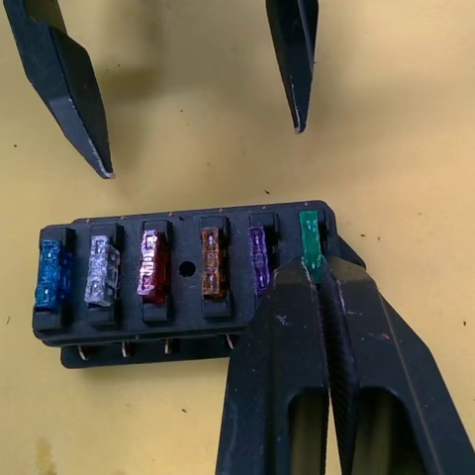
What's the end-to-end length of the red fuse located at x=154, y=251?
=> 0.8 inches
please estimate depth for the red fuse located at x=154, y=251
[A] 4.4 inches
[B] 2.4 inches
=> A
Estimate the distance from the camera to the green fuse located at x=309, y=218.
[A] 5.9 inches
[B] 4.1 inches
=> B
